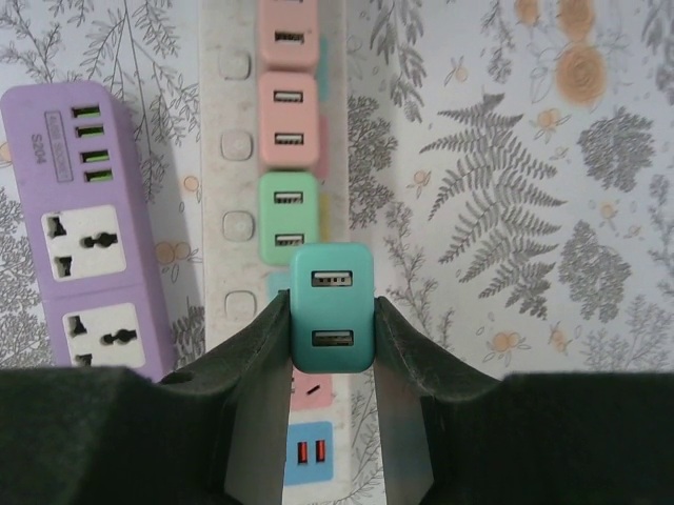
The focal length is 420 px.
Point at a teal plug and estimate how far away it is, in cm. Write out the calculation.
Pixel: (331, 274)
Edges: (332, 243), (332, 372)
Span in the image = 372 - 243 = 129 px
Physical span: about 3.9 cm
Depth = focal length * physical span / span in the image = 420 * 3.9 / 129 = 12.7 cm
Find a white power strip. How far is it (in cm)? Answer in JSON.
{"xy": [235, 273], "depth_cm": 21.7}
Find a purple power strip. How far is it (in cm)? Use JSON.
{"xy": [68, 130], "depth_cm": 19.9}
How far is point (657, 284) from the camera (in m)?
0.306
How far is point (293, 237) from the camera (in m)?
0.176
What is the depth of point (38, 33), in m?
0.221
